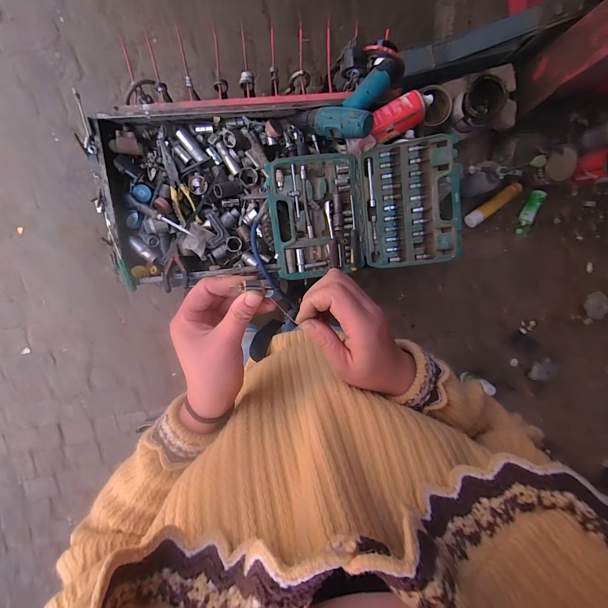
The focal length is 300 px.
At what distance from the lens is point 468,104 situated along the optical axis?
1.088 meters

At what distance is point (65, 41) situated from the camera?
1197 mm

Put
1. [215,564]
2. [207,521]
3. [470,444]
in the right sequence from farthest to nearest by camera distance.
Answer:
[470,444] > [207,521] > [215,564]

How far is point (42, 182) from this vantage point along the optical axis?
126.2 cm

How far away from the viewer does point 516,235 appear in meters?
1.408

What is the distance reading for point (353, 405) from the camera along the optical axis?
0.264 m

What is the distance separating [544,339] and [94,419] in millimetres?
2243

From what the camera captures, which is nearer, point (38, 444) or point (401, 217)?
point (401, 217)

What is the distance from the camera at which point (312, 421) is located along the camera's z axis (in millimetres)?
264

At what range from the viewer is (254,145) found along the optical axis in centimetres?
64.1

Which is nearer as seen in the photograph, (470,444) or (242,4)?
(470,444)

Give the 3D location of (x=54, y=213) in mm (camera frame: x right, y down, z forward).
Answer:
(-1062, -384, 1291)

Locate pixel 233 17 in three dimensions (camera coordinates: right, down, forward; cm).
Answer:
(-27.1, -110.3, 116.9)

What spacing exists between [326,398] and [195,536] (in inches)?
5.45

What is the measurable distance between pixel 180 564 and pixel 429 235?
634mm

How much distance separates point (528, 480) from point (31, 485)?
1947 millimetres

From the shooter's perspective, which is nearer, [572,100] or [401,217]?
[401,217]

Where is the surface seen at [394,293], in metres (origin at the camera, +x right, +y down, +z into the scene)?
(0.436, -0.051, 1.460)

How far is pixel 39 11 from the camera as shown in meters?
1.176

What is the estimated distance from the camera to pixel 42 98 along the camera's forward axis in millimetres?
1224

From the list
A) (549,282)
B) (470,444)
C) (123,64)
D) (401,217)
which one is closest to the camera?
(470,444)

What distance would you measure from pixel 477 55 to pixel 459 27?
0.193m

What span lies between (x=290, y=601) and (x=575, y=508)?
7.29 inches
